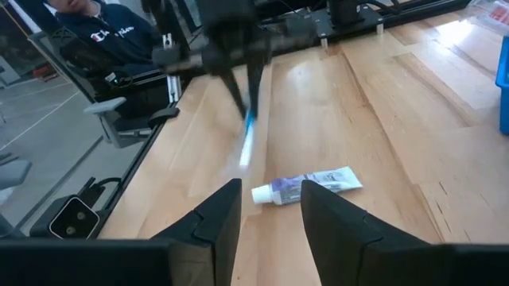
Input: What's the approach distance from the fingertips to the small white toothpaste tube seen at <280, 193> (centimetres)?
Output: Approx. 12.2cm
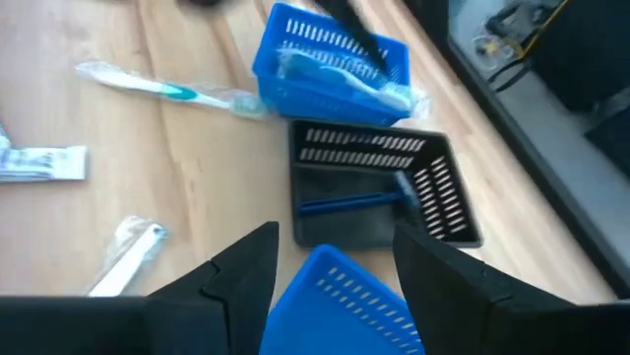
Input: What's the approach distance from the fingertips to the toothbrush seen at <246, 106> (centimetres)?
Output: Approx. 23.6cm
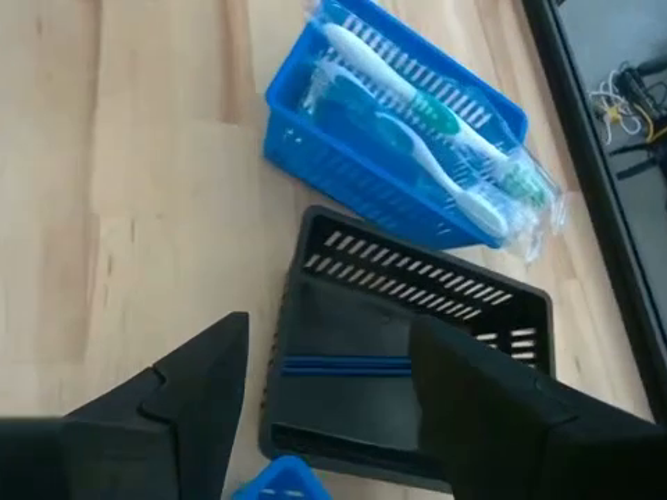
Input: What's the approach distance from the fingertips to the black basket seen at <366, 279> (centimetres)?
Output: Approx. 13.9cm
